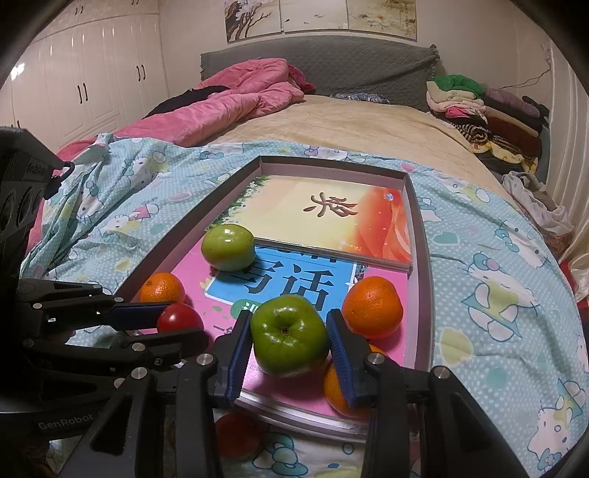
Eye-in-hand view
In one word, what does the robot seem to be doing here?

Picking

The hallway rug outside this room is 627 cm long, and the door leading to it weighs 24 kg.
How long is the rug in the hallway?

627 cm

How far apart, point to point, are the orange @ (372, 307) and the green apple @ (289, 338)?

5.6 cm

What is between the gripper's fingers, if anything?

The two black fingers are on either side of a shiny green apple.

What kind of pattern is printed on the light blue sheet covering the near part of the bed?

White cartoon animals

